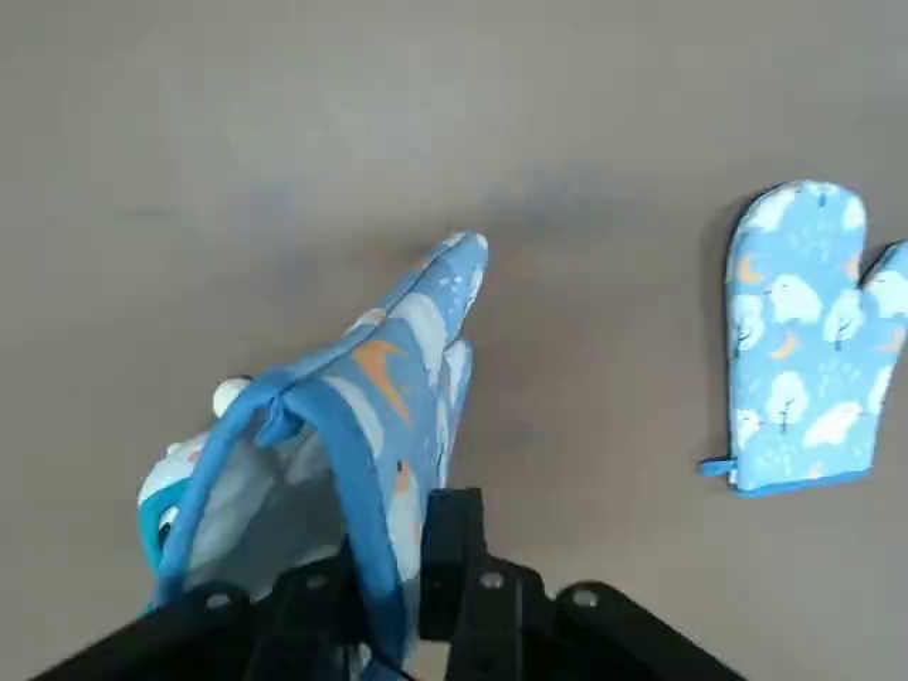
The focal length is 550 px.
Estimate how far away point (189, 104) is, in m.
0.36
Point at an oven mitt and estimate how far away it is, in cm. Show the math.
Position in the image: (815, 334)
Opposite edges: (792, 489), (830, 185)
Size in the image = sqrt((830 - 792)^2 + (489 - 185)^2) = 306 px
True size: about 25.7 cm
Distance = focal length * true size / size in the image = 550 * 25.7 / 306 = 46.2 cm
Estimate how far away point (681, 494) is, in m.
0.49
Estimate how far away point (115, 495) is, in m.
0.43
